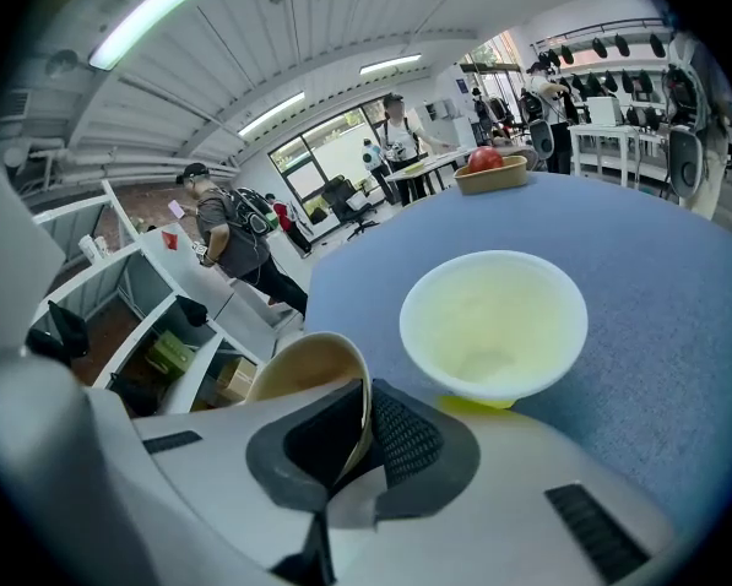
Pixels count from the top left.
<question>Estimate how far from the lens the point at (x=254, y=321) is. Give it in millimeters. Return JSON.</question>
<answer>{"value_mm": 1670}</answer>
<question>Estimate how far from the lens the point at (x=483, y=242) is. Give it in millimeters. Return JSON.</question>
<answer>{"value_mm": 220}</answer>
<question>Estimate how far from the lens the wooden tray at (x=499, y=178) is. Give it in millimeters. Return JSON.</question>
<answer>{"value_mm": 296}</answer>
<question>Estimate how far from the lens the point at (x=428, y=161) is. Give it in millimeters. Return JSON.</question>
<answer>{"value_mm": 1468}</answer>
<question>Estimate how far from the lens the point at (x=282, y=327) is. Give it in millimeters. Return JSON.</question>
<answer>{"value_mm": 2027}</answer>
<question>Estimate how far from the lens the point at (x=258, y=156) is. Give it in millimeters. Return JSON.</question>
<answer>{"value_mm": 3380}</answer>
